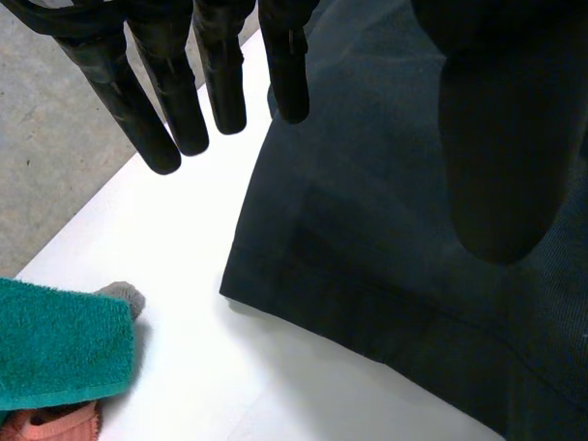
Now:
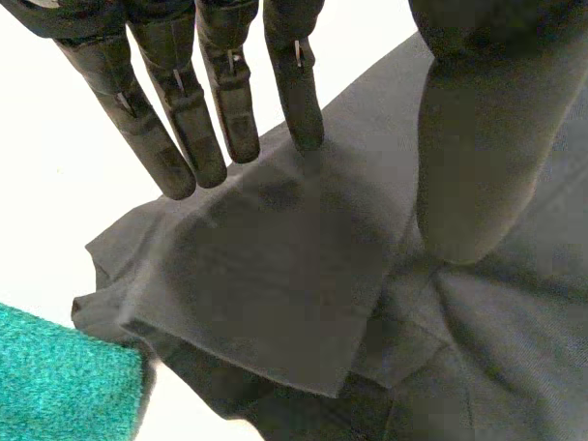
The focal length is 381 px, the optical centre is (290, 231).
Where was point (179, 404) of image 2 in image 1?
[171, 341]
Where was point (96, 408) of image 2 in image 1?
[95, 353]
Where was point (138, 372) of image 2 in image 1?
[128, 318]
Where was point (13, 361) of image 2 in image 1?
[9, 322]
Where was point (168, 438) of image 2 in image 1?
[166, 370]
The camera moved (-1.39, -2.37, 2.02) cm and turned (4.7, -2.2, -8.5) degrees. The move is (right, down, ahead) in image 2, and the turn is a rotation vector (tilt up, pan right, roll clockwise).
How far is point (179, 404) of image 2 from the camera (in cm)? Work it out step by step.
Match in image 1: (171, 341)
Lens distortion: small
Without the rotation = (171, 341) rotated by (-4.7, 2.2, 8.5) degrees = (167, 356)
Parallax in y = 356 - 404 = -48 px
Pixels from centre = 356 - 231 = 125 px
Depth = (focal length · move down - pixels from centre · move ahead) / parallax = (381 · (-2.37) - 125 · 2.02) / (-48) = (-902.97 - 252.5) / (-48) = -1155.47 / (-48) = 24.1 cm
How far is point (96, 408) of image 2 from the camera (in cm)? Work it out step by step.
Match in image 1: (95, 353)
Lens distortion: small
Without the rotation = (95, 353) rotated by (-4.7, 2.2, 8.5) degrees = (90, 356)
Parallax in y = 356 - 408 = -52 px
Pixels from centre = 356 - 231 = 125 px
Depth = (focal length · move down - pixels from centre · move ahead) / parallax = (381 · (-2.37) - 125 · 2.02) / (-52) = (-902.97 - 252.5) / (-52) = -1155.47 / (-52) = 22.2 cm
